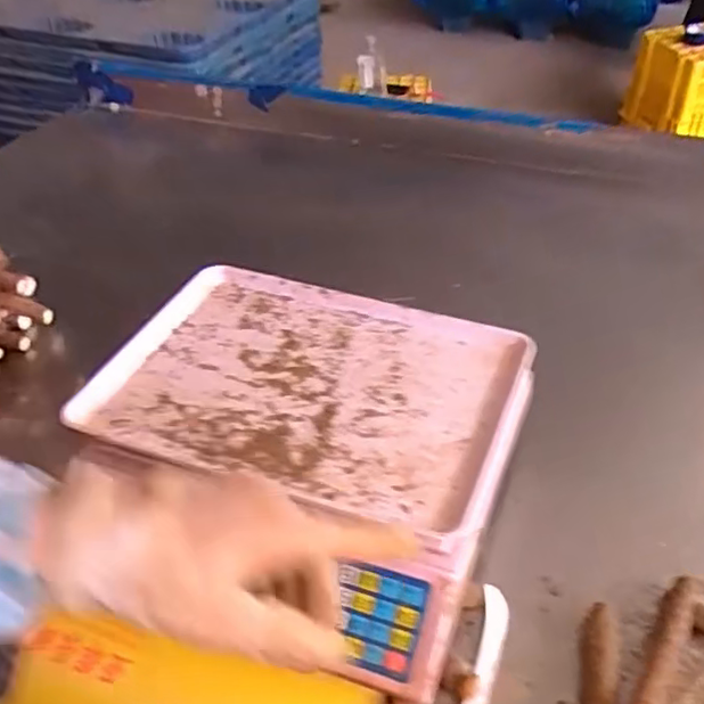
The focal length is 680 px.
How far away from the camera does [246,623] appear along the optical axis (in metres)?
0.286

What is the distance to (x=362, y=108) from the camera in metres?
1.160

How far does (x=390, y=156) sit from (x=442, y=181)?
0.328 ft

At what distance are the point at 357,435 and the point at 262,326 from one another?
0.165m

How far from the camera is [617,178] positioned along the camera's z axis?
112.8 cm

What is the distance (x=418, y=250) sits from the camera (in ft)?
4.414

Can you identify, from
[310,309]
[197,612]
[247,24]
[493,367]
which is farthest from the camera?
[247,24]

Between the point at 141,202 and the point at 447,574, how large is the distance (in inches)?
46.47

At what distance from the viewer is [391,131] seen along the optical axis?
3.863 feet

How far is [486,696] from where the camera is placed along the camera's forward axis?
483 millimetres

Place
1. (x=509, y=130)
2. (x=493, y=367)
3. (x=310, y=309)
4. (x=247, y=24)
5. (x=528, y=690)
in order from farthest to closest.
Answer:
(x=247, y=24)
(x=509, y=130)
(x=310, y=309)
(x=493, y=367)
(x=528, y=690)

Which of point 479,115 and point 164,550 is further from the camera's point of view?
point 479,115

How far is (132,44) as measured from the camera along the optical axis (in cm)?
235.2

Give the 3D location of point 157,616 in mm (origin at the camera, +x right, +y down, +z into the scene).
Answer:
(-79, 110, 281)

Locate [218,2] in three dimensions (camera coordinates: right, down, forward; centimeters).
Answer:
(-47.1, -125.7, 266.7)

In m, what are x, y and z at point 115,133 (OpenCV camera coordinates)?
(-0.443, -0.410, 1.396)

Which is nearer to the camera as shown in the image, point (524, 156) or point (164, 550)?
point (164, 550)

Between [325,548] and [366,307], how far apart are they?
1.179 ft

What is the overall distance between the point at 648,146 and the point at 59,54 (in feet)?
7.138

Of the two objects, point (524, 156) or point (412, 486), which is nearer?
point (412, 486)

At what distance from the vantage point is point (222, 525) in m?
0.296

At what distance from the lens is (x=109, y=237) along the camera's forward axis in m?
1.473

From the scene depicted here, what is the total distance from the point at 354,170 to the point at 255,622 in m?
1.055
